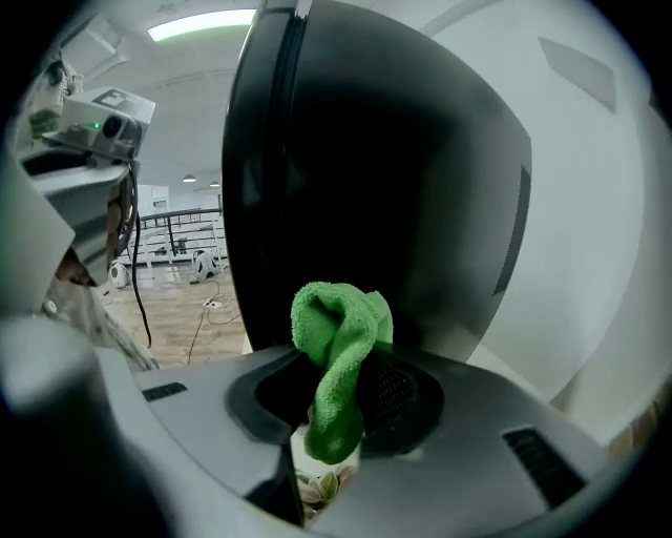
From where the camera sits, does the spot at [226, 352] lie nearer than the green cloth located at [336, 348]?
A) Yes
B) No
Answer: B
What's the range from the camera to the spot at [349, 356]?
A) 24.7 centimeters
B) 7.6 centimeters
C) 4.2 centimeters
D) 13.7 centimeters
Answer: B
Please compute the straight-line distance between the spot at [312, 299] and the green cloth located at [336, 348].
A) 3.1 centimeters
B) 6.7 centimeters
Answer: A
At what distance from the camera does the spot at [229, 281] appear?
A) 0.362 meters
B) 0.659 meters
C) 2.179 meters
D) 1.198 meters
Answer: C
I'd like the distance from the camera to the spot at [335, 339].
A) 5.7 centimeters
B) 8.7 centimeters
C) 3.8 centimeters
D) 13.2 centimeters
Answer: B
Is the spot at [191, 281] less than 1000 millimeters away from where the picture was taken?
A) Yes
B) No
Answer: B
